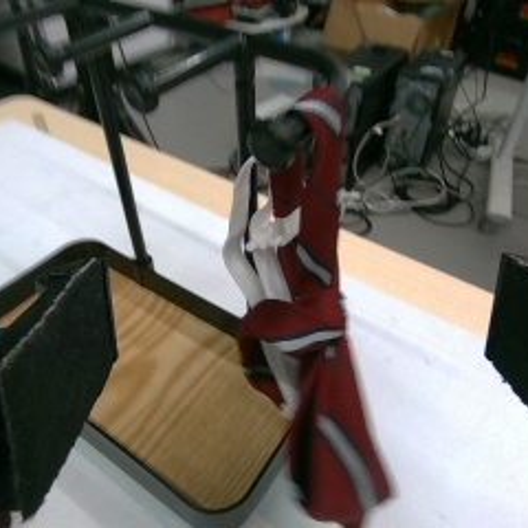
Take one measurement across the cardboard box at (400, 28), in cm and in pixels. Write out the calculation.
Actual size ≈ 61.5 cm
Edge pixels: (326, 28), (454, 28)
Size in pixels = 454 - 326 = 128 px
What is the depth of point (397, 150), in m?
1.613
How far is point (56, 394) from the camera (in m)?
0.075
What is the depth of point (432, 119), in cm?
151.6
